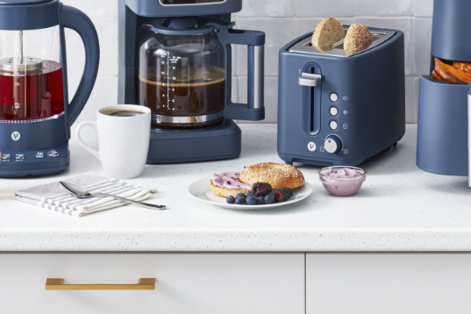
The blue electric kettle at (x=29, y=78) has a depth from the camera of 1.78 m.
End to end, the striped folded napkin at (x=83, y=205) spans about 0.19 m.
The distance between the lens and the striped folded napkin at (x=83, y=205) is 1.66 m.
